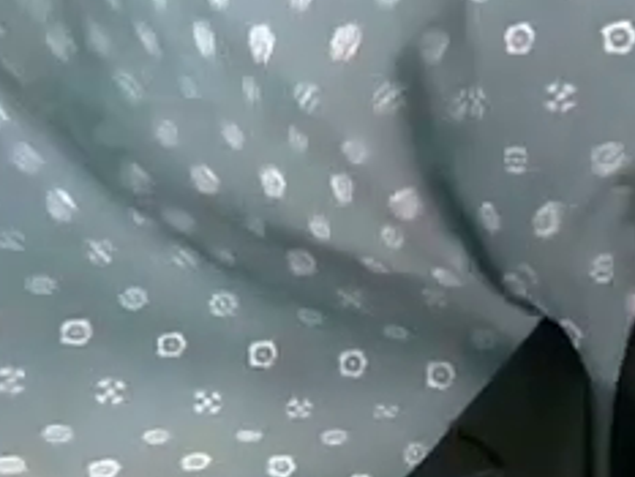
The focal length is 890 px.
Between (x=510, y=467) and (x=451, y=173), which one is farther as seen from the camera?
(x=451, y=173)

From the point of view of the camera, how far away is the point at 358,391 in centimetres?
12.0

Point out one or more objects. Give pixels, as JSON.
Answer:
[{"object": "teal shirt", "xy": [568, 284]}]

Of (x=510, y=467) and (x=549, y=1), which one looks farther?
(x=549, y=1)

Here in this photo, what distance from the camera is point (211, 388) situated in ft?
0.398

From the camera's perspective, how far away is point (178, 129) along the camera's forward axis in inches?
4.68

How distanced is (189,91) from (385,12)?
0.027 metres

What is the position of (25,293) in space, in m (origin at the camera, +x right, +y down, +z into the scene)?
(-0.035, 0.007, 0.122)

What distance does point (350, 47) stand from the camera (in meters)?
0.111

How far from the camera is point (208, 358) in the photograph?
122 mm

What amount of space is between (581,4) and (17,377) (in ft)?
0.272

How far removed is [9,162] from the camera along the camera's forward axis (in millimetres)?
122

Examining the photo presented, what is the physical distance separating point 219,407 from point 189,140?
3.4 centimetres

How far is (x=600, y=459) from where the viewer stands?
0.301ft

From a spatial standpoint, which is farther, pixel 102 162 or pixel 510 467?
pixel 102 162

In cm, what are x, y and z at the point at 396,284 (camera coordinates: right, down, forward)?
(1.1, 0.6, 11.8)

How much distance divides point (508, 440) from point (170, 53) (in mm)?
69

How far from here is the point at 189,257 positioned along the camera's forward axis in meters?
0.123
